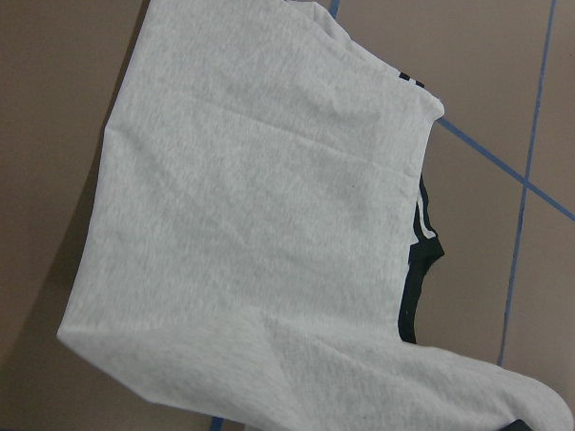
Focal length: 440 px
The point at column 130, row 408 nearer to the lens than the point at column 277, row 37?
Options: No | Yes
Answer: Yes
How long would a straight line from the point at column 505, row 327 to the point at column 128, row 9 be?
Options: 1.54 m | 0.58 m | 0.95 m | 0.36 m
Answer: 0.58 m
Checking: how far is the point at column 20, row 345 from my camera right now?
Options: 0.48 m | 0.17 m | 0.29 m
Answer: 0.29 m
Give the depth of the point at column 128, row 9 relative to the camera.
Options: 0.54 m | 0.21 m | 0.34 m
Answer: 0.34 m
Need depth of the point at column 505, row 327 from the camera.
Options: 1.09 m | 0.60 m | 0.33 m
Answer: 0.60 m
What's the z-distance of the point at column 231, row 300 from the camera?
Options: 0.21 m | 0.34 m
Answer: 0.34 m
